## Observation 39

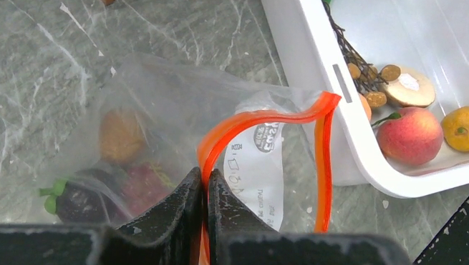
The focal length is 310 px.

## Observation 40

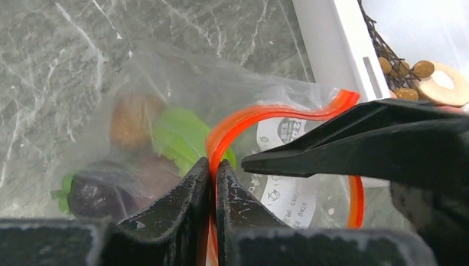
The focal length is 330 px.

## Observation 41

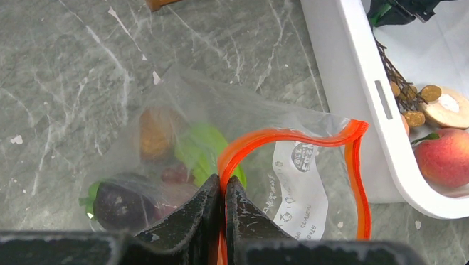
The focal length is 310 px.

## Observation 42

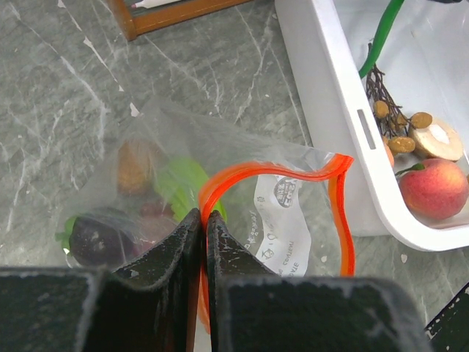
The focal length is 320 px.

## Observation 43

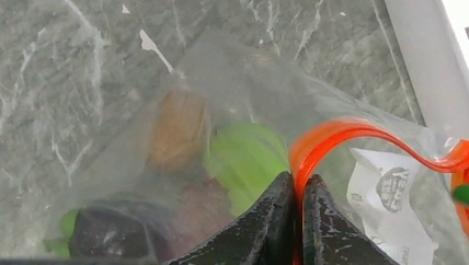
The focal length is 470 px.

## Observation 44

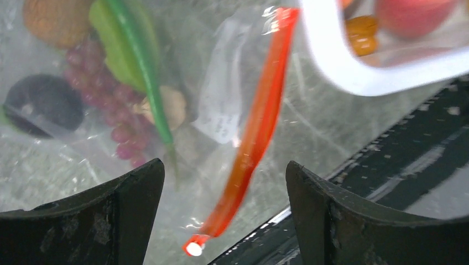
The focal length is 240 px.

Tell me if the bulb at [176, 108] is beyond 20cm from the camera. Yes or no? yes
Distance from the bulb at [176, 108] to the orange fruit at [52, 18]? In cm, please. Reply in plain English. Best guess: 16.2cm.
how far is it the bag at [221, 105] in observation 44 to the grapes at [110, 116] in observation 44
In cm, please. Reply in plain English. Around 13.4cm, point to point.
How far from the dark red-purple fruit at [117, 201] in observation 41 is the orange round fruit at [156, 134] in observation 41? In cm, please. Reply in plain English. Looks like 9.1cm.
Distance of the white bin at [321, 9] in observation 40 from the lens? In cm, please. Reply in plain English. Its depth is about 36.0cm.
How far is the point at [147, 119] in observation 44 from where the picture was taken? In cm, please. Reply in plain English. Its depth is about 29.0cm.
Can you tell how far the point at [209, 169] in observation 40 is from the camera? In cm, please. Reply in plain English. It's about 12.9cm away.
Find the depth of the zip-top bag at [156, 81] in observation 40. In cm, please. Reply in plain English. I'd say 39.3cm.
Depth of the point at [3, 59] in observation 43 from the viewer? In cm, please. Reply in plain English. Roughly 41.1cm.
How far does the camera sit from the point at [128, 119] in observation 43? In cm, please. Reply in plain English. The depth is 39.8cm.
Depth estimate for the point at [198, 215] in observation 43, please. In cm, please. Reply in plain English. I'd estimate 36.8cm.
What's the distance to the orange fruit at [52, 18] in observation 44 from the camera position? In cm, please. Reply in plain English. The orange fruit at [52, 18] in observation 44 sits about 25.7cm away.
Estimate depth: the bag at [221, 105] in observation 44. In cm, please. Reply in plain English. 29.2cm.
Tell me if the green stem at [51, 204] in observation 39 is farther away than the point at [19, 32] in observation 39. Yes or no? no
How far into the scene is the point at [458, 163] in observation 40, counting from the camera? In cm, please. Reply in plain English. It's about 9.8cm away.
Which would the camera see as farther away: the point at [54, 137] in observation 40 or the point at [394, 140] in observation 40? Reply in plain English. The point at [54, 137] in observation 40.
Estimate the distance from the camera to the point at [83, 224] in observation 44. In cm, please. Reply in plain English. I'd estimate 6.9cm.
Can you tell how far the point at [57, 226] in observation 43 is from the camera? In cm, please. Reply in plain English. The point at [57, 226] in observation 43 sits about 37.1cm away.
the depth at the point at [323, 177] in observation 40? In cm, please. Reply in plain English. I'd say 39.4cm.
